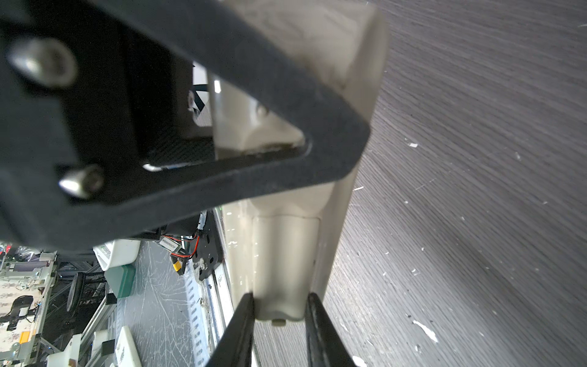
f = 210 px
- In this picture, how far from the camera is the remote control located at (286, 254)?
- About 8 cm from the camera.
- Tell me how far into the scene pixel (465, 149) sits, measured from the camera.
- Roughly 15 cm from the viewpoint.
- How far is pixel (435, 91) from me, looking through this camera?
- About 17 cm from the camera.
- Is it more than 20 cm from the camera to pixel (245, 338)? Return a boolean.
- false
